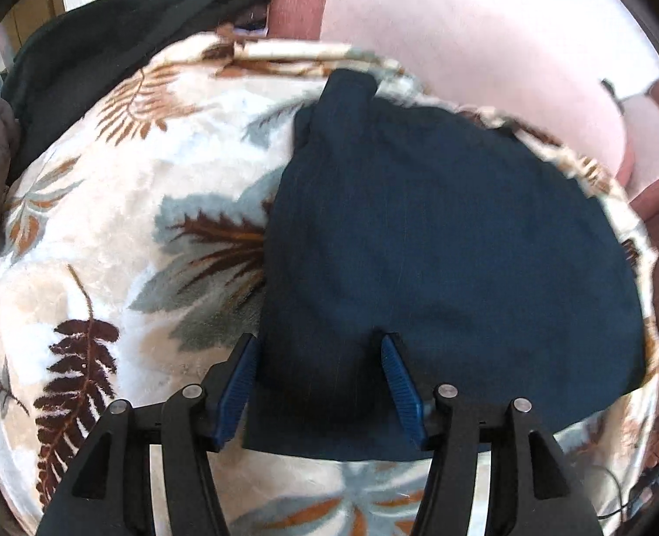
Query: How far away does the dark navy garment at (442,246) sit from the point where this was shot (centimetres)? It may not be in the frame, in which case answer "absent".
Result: The camera is 14.1 cm from the dark navy garment at (442,246).
